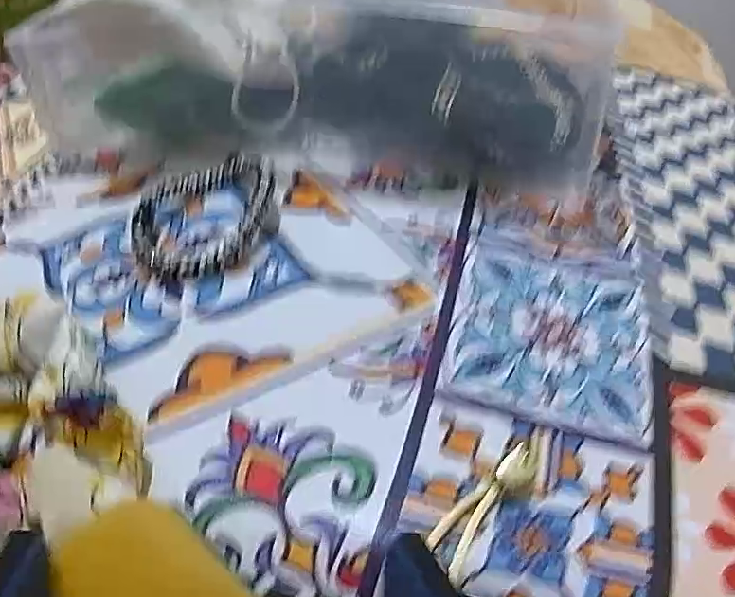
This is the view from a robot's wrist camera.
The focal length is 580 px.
What's the camera's distance to the small gold spoon at (x=486, y=492)?
a. 14 cm b. 23 cm
Answer:
a.
Can you tell how far point (x=609, y=551) is from the camera?
a. 93 cm b. 48 cm c. 12 cm d. 24 cm
Answer:
c.
Between point (x=256, y=544) and point (x=502, y=262), how much farther out is the latter?
a. 31 cm b. 15 cm c. 7 cm d. 3 cm
Answer:
c.
